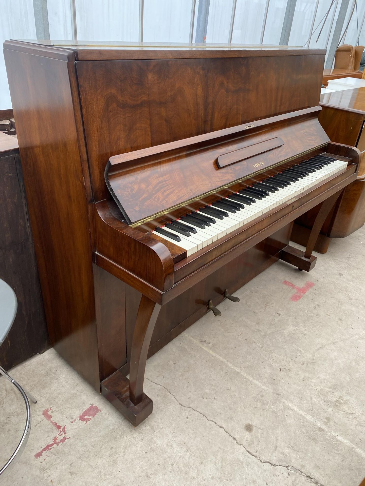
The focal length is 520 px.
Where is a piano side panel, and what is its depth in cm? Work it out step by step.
Location: (57, 201)
Endpoints: (25, 43), (96, 388)
Apparent span = √((96 − 25)² + (388 − 43)²) = 352 px
Physical span ≈ 135.8 cm
Depth = focal length × physical span / apparent span = 520 × 135.8 / 352 = 200.6 cm
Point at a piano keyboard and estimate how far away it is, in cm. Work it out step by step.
Location: (247, 204)
Endpoints: (163, 238), (346, 162)
Apparent span = √((346 − 163)² + (238 − 162)²) = 198 px
Physical span ≈ 82.2 cm
Depth = focal length × physical span / apparent span = 520 × 82.2 / 198 = 215.9 cm
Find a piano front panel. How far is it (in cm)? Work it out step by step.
Location: (185, 98)
Endpoints: (84, 120), (321, 69)
Apparent span = √((321 − 84)² + (120 − 69)²) = 242 px
Physical span ≈ 94.0 cm
Depth = focal length × physical span / apparent span = 520 × 94.0 / 242 = 202.0 cm
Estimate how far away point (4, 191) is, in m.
2.096
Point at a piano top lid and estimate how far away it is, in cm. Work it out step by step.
Location: (167, 49)
Endpoints: (4, 44), (325, 51)
Apparent span = √((325 − 4)² + (51 − 44)²) = 321 px
Physical span ≈ 120.5 cm
Depth = focal length × physical span / apparent span = 520 × 120.5 / 321 = 195.2 cm
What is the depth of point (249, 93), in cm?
233.0
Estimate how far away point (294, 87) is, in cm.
260.9
